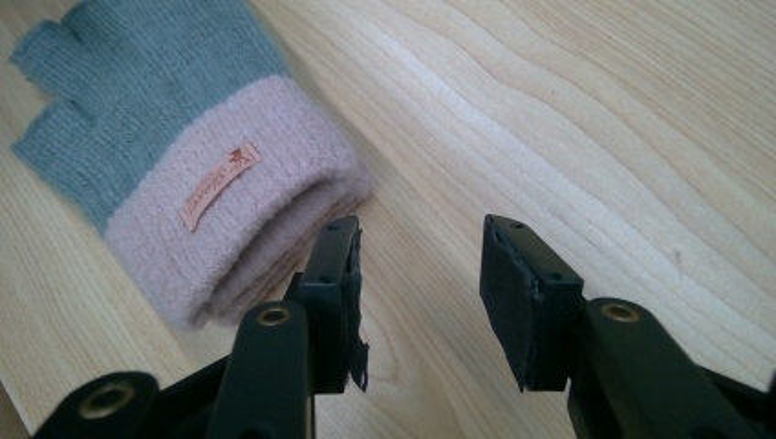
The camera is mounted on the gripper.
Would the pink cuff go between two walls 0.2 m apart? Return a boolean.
true

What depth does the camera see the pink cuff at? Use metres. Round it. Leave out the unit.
0.11

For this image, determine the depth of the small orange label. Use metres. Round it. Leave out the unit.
0.12

